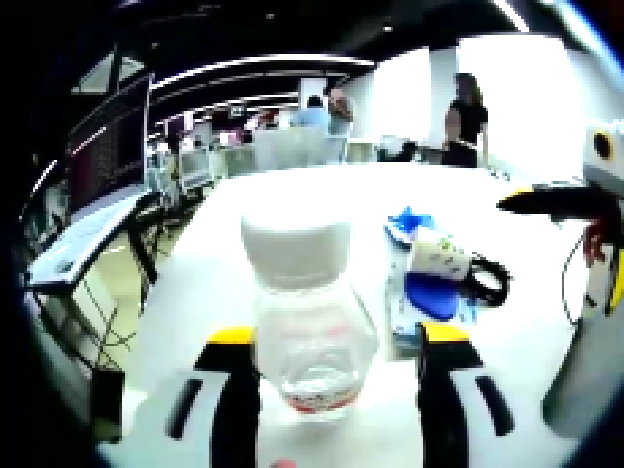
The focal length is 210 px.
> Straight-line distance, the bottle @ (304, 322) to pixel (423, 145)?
3379 mm
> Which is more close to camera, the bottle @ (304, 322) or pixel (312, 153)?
the bottle @ (304, 322)
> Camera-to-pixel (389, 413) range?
129 mm
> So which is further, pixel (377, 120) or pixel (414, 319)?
pixel (377, 120)
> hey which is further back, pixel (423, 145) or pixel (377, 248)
pixel (423, 145)
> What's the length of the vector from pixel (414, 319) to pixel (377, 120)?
4637 mm
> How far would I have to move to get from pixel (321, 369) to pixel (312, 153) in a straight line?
1341 mm
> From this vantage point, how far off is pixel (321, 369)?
66 mm
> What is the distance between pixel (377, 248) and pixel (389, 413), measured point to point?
273 mm
